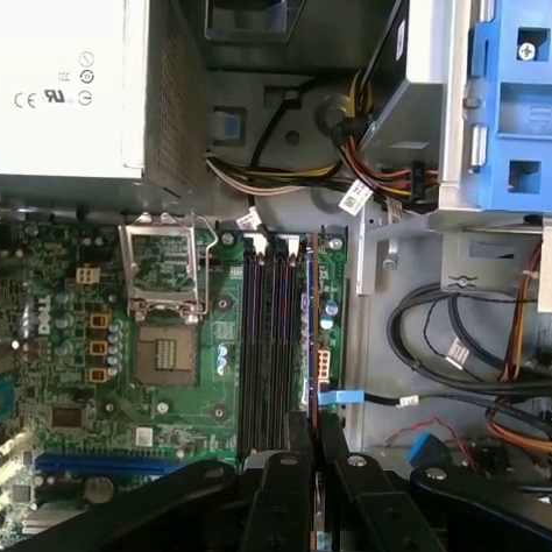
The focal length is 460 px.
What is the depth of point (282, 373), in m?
0.308
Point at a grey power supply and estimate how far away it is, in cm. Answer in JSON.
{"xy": [25, 80], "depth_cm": 16.3}
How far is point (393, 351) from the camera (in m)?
0.327
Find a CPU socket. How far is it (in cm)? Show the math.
Position in the image: (163, 349)
Edge pixels: (136, 354), (195, 356)
Size in the image = sqrt((195 - 136)**2 + (356 - 354)**2) = 59 px
True size ~ 4.0 cm
Distance = focal length * true size / size in the image = 460 * 4.0 / 59 = 31.2 cm
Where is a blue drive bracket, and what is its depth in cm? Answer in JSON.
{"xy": [536, 105], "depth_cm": 15.6}
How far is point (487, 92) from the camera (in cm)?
15.5
